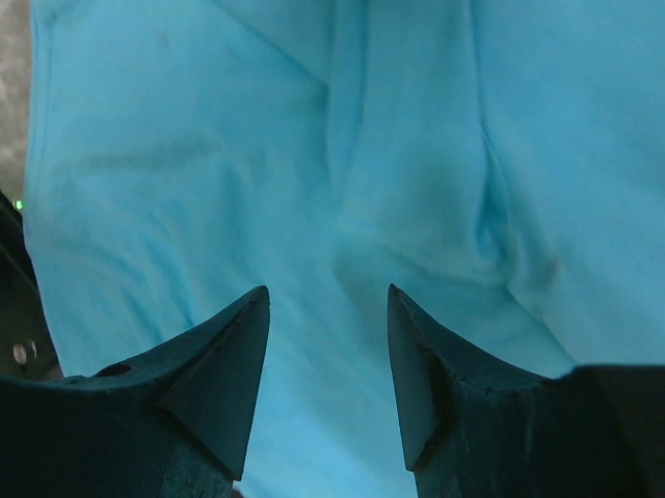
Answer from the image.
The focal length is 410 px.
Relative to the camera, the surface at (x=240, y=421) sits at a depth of 0.107 m.
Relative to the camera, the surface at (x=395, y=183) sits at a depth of 0.174 m.
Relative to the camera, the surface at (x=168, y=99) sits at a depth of 0.195 m.
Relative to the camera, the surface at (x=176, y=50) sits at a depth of 0.188 m.
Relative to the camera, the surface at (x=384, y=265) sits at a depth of 0.184 m.
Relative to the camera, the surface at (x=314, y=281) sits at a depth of 0.196 m.
